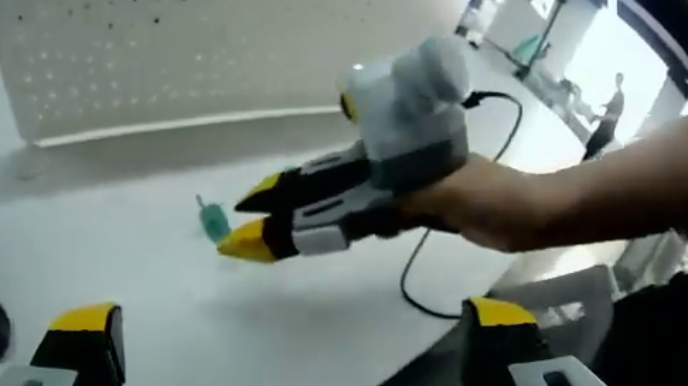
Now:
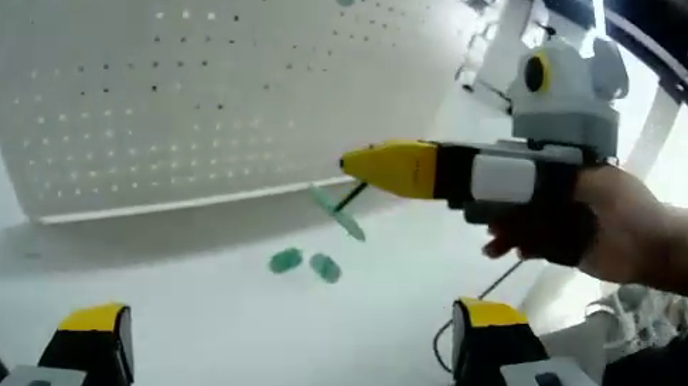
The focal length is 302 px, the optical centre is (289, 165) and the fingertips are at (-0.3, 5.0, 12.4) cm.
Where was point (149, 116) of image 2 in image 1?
[148, 41]
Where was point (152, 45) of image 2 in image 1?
out of view
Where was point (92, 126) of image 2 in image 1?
[92, 49]
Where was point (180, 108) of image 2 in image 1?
[179, 33]
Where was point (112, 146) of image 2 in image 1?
[111, 69]
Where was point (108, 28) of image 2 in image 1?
out of view
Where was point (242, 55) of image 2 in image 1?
out of view
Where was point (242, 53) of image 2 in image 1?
out of view
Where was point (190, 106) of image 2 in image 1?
[189, 31]
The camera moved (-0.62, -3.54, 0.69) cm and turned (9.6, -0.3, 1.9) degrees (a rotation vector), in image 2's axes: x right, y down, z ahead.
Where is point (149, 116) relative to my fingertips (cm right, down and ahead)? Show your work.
Same point in image 1: (148, 41)
Lens distortion: too large to triangulate
Estimated depth ≈ 29.8 cm
Right of the camera ≈ -15.1 cm
Down from the camera ≈ -5.3 cm
From the fingertips = (right, down, depth) - fingertips = (-15.1, -5.3, 29.8) - (-0.3, 5.0, 12.4) = (-14.8, -10.3, 17.4) cm
Would closing now pinch that exact spot? no
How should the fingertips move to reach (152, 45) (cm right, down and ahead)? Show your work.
Same point in image 1: out of view, so can't triangulate
Estimated depth ≈ 25.2 cm
Right of the camera ≈ -13.1 cm
Down from the camera ≈ -11.5 cm
From the fingertips = (right, down, depth) - fingertips = (-13.1, -11.5, 25.2) - (-0.3, 5.0, 12.4) = (-12.8, -16.5, 12.8) cm
Would closing now pinch that exact spot? no
